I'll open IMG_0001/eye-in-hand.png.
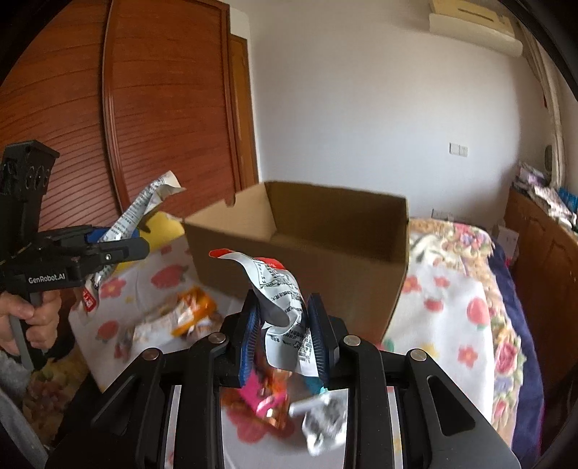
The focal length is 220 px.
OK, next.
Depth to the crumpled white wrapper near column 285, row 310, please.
Approximately 9.7cm.
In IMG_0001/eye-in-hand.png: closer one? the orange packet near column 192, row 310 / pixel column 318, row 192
The orange packet near column 192, row 310.
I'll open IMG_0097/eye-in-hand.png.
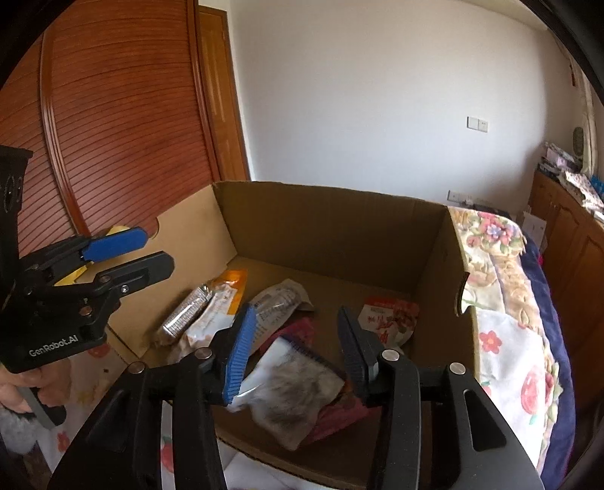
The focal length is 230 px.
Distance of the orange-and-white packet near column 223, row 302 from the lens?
Approximately 24.5cm.
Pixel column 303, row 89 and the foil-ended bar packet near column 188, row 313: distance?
Approximately 184.4cm.
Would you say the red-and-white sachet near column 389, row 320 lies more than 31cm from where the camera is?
No.
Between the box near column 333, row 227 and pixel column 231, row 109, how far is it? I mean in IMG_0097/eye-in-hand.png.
Approximately 193.8cm.
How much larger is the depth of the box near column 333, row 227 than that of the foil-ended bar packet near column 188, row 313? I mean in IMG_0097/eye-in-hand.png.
Approximately 3.5cm.
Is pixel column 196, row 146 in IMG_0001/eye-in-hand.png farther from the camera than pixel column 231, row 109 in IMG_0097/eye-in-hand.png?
No.
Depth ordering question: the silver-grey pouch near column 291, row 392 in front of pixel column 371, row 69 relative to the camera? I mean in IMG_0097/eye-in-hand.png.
Yes.
